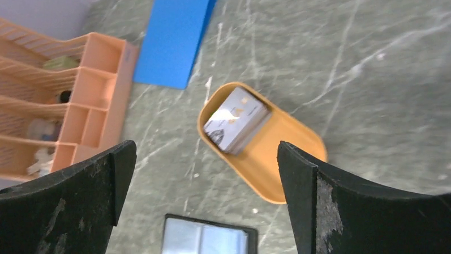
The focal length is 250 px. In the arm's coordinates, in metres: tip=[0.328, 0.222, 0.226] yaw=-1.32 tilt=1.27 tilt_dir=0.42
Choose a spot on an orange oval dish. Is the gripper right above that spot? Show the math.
Orange oval dish: pixel (255, 164)
Spot straight below the gripper: (294, 180)
Error right in the image ~ -0.052 m
Error up in the image ~ 0.025 m
Image right, in the arm's axes = (cos(yaw), sin(yaw)) = (cos(-1.32), sin(-1.32)) = (0.248, -0.969)
Image up, in the arm's axes = (-sin(yaw), cos(yaw)) = (0.969, 0.248)
Move = error right * image right + error up * image up = -0.052 * (0.248, -0.969) + 0.025 * (0.969, 0.248) = (0.011, 0.057) m
New position = tip + move = (0.328, 0.222) + (0.011, 0.057) = (0.339, 0.279) m
Distance to move = sqrt(0.011**2 + 0.057**2) = 0.058 m
Lined up (within 0.02 m)? 0.058 >= 0.02, so no
